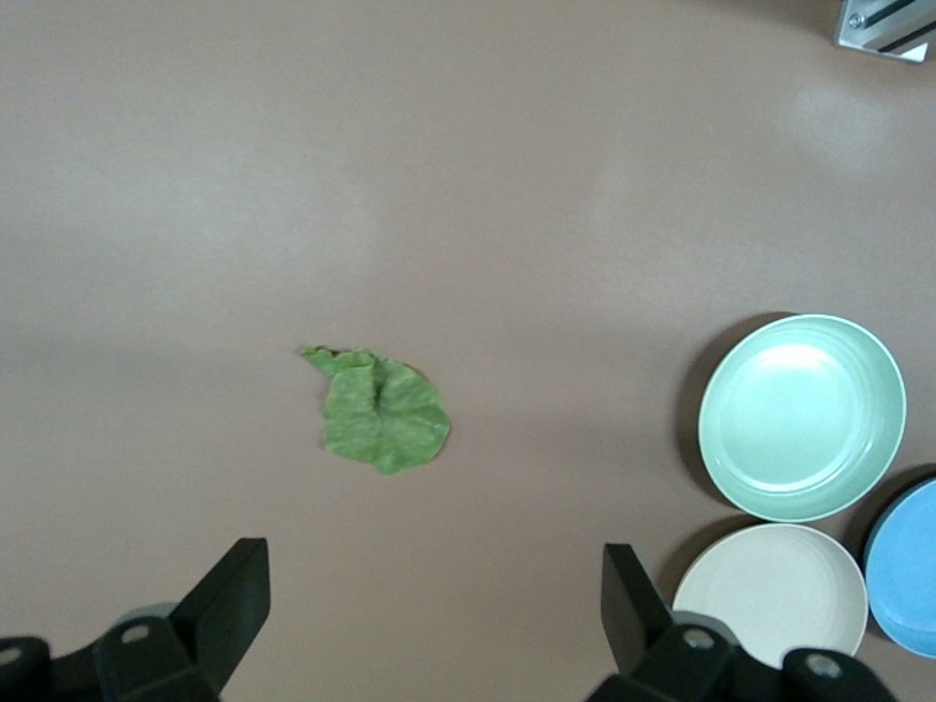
- object width the mint-green plate @ x=805, y=402 (metres): 0.20
- the mint-green plate @ x=805, y=402 depth (from camera) (metres): 0.54
- spatial distance the blue plate @ x=901, y=544 to the leaf @ x=388, y=423 (metres): 0.52
